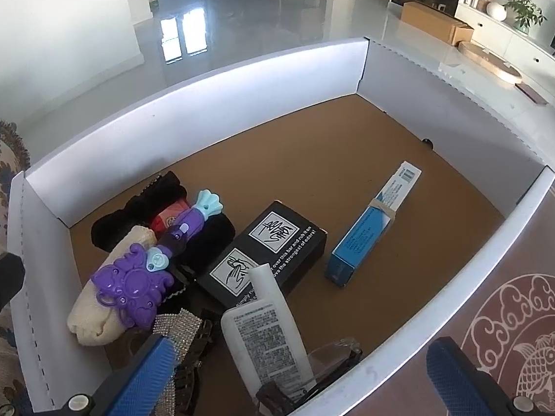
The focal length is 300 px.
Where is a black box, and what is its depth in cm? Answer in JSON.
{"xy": [283, 240], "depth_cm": 23.9}
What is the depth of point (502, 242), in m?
0.18
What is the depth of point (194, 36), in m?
1.67
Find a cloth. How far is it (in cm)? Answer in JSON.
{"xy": [95, 325], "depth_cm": 17.0}
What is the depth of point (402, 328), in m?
0.15
